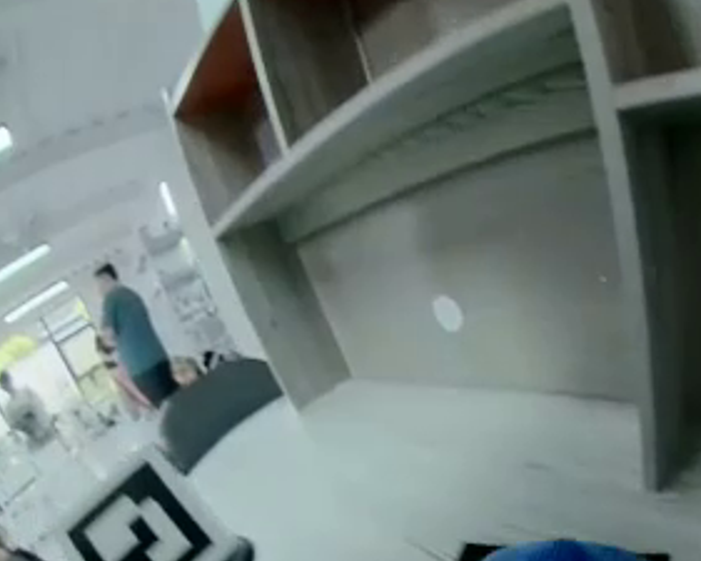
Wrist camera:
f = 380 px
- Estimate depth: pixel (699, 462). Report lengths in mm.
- approximately 186 millimetres
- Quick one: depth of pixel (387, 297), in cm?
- approximately 59.8 centimetres
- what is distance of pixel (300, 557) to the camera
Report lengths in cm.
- approximately 32.0 centimetres
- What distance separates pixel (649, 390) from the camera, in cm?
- approximately 18.0 centimetres
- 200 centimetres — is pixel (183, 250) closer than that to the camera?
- no
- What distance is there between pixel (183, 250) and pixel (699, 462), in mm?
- approximately 4951 millimetres
